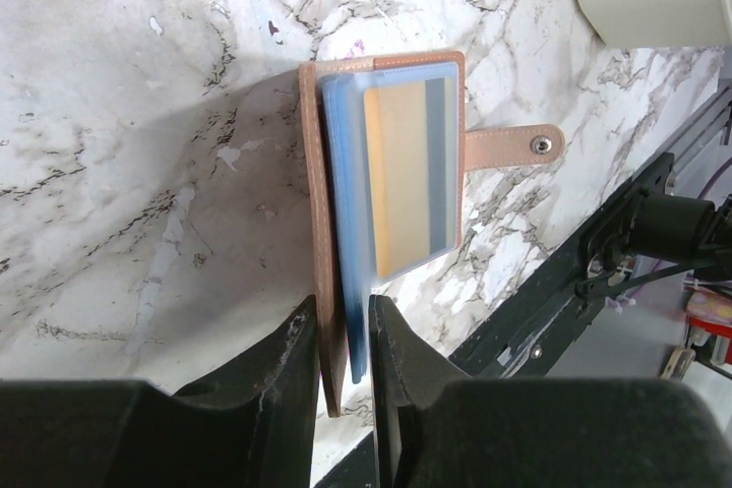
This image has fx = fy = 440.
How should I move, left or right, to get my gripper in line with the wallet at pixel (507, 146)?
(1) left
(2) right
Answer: 2
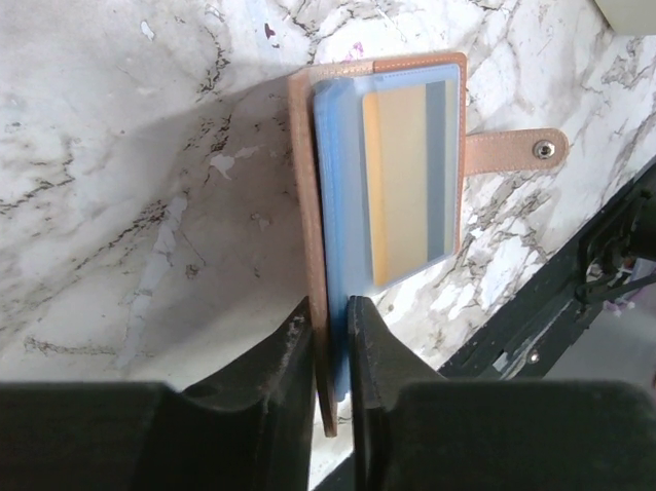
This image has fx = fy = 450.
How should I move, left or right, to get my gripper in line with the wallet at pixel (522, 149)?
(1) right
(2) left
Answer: 1
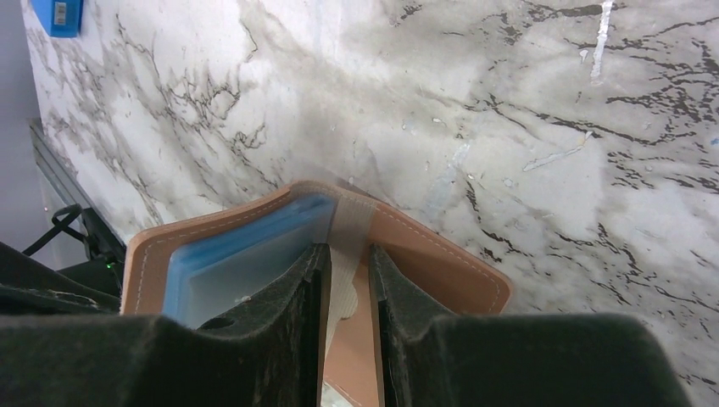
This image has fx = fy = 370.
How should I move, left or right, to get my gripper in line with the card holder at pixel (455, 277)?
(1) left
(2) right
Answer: 2
